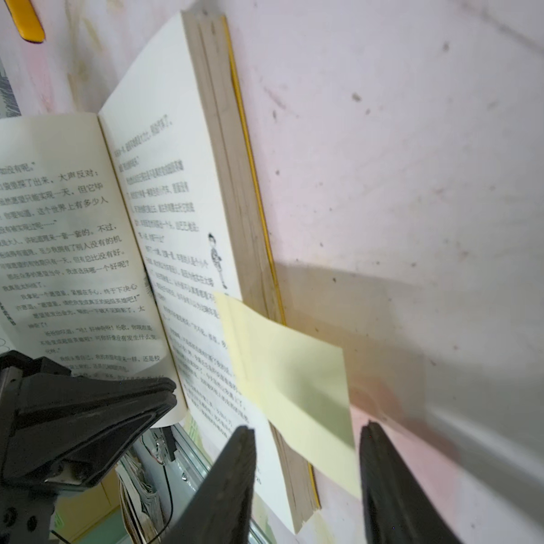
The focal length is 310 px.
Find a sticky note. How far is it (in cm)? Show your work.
Pixel: (292, 376)
Opposite edges: (219, 293), (353, 439)
Apparent size = √((353 − 219)² + (439 − 293)²) = 198 px
Actual size ≈ 7.4 cm
Distance = focal length × actual size ÷ apparent size = 310 × 7.4 ÷ 198 = 11.6 cm
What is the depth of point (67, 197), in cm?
18.3
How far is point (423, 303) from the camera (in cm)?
8.1
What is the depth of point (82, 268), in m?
0.20
